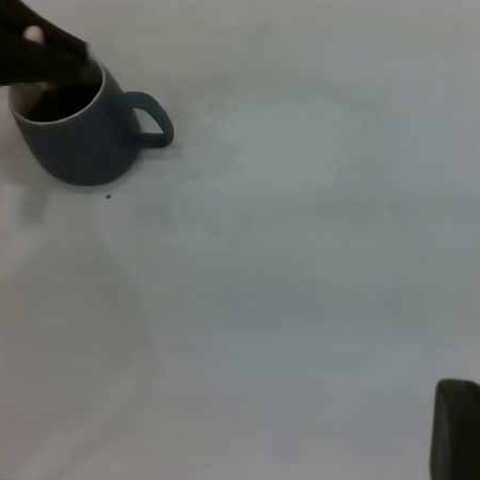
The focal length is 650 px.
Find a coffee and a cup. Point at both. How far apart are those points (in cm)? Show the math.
Coffee: at (58, 103), depth ≈ 56.9 cm
Cup: at (87, 148), depth ≈ 56.1 cm
Offset across the image ≈ 4.9 cm
Depth offset = 56.9 - 56.1 = 0.8 cm
Straight-line distance = √(offset across the image² + depth offset²) = √(4.9² + 0.8²) = 5.0 cm
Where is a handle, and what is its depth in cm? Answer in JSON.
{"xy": [134, 100], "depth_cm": 57.5}
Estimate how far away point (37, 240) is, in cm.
57.3
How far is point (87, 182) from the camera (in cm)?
59.5
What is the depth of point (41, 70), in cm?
47.7
